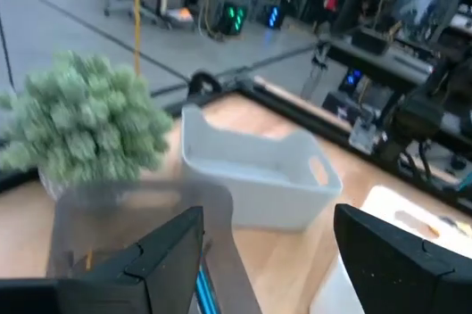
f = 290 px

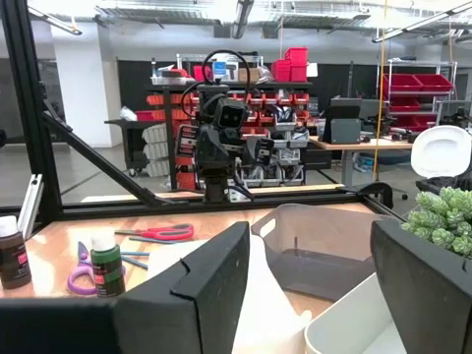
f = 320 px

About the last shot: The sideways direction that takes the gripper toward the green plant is right.
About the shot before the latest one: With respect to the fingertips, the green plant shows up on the left side of the frame.
